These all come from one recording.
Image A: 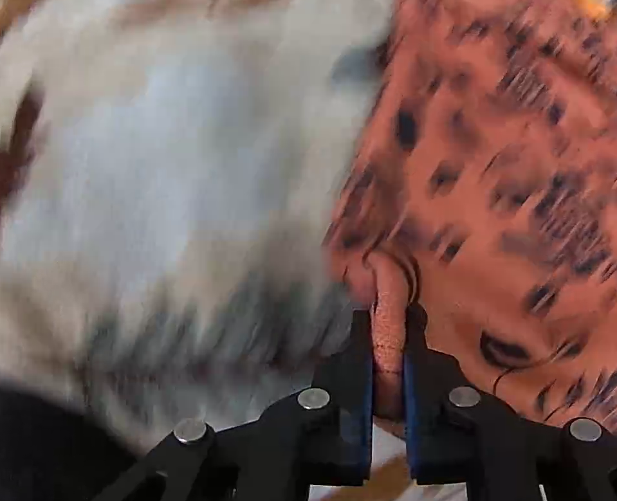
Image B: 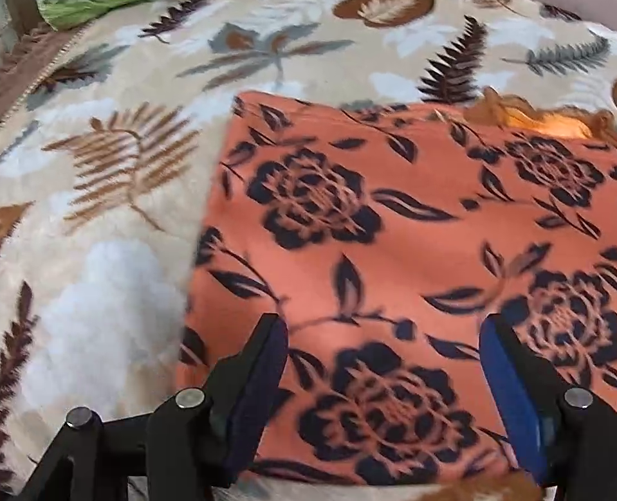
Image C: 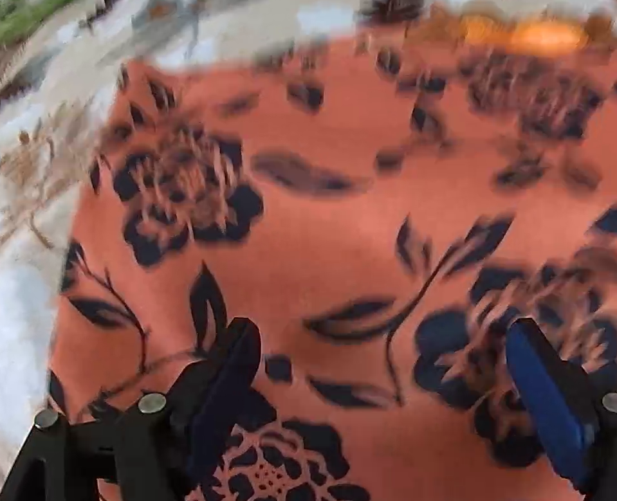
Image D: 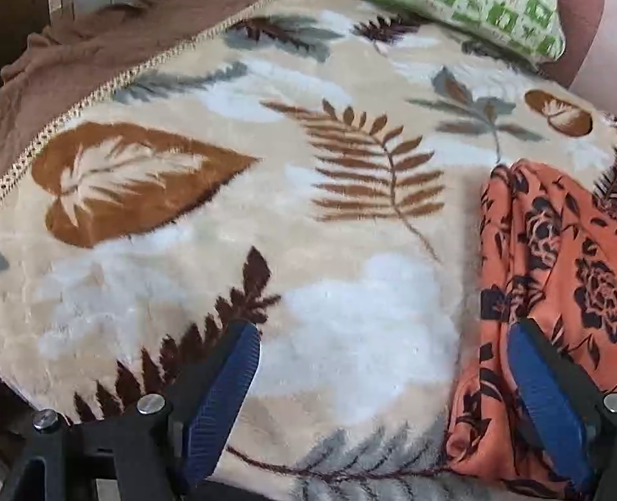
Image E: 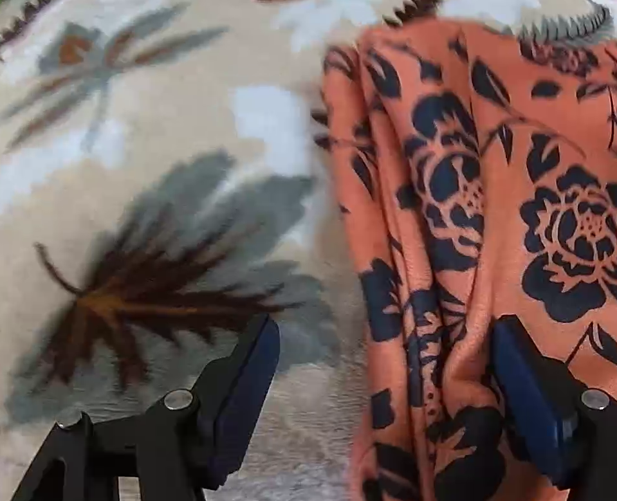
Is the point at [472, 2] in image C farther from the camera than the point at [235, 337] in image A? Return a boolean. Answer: true
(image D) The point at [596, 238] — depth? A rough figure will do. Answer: around 249 mm
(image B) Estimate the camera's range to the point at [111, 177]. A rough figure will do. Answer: around 276 mm
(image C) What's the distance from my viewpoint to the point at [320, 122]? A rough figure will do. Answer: around 176 mm
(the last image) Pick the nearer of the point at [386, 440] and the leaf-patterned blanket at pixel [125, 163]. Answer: the point at [386, 440]
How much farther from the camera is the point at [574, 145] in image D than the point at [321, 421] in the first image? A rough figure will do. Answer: 353 mm
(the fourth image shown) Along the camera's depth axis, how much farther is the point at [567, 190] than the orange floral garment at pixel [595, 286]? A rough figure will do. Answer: around 48 mm
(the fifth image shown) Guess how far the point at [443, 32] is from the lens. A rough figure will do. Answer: around 156 mm
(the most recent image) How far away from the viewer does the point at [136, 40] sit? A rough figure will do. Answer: around 241 mm
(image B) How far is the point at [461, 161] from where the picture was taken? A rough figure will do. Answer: around 246 mm
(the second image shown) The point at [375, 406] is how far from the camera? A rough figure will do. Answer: around 167 mm
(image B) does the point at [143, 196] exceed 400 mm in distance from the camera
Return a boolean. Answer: false
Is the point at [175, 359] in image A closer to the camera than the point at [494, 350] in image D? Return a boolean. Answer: true
